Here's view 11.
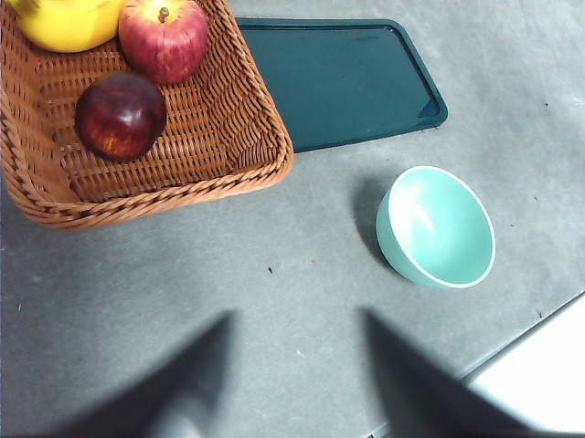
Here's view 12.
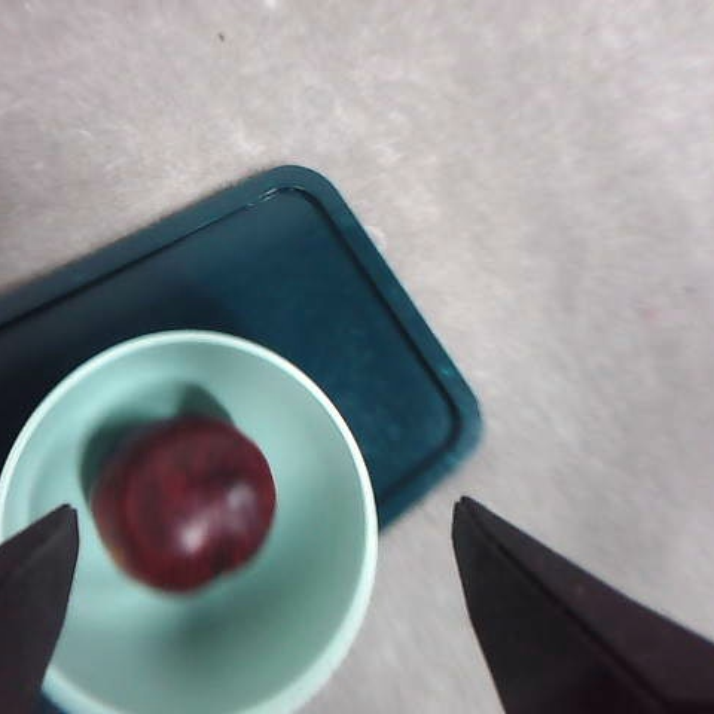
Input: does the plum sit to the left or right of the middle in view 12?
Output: left
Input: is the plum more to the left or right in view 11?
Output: left
